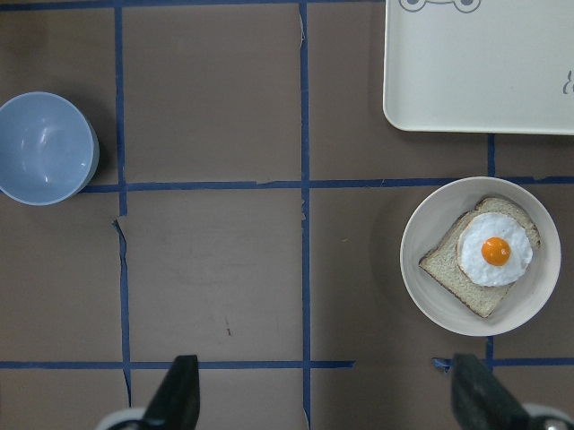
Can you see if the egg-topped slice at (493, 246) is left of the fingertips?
no
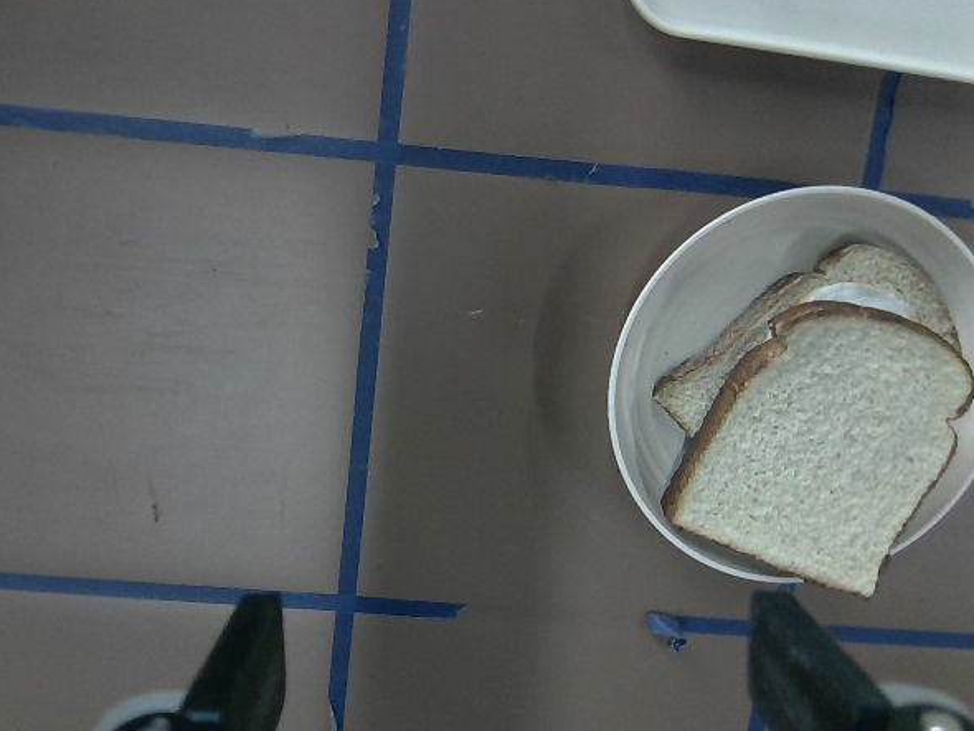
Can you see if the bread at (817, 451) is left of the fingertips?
no
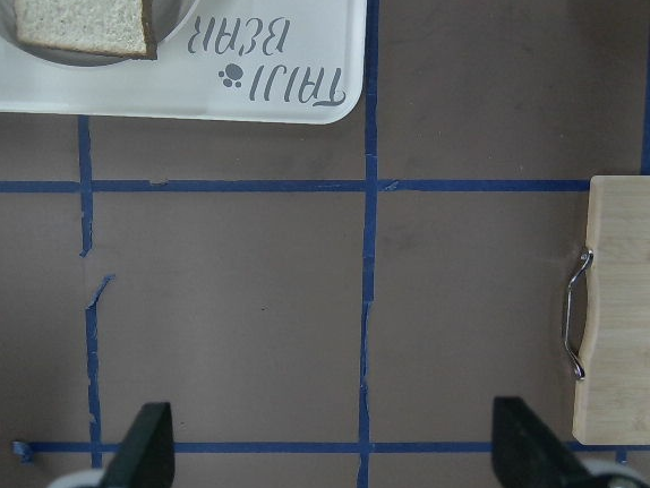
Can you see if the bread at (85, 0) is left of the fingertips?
yes
